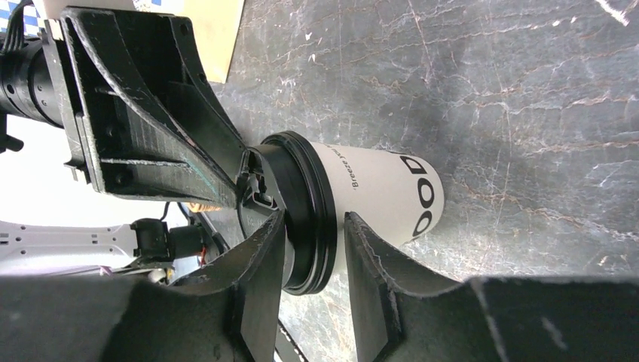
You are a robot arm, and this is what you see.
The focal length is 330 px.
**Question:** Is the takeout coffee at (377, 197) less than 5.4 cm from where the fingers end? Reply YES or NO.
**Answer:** YES

